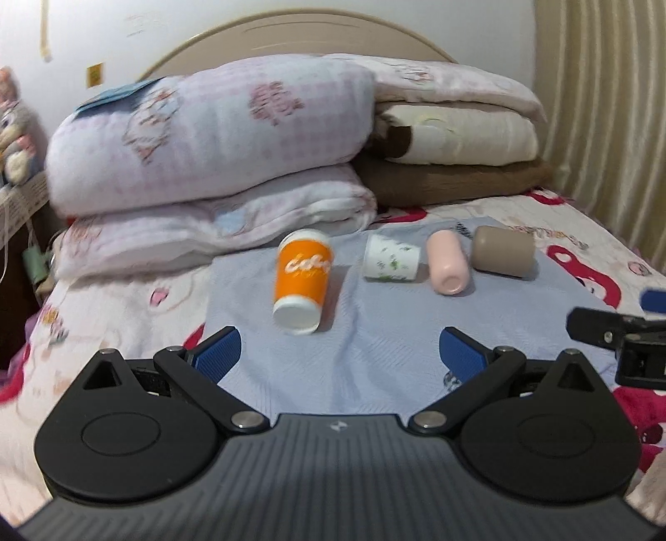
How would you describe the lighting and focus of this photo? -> The scene is brightly and evenly lit, with the background looking a little soft.
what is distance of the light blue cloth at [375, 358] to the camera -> about 14.0 inches
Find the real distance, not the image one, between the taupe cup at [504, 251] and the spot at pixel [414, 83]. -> about 16.8 inches
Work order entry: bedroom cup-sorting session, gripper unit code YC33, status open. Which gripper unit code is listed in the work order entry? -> YC33
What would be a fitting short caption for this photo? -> Gripper facing cups on a bed
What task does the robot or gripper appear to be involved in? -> It seems to be getting ready to handle the cups lying on the cloth on the bed.
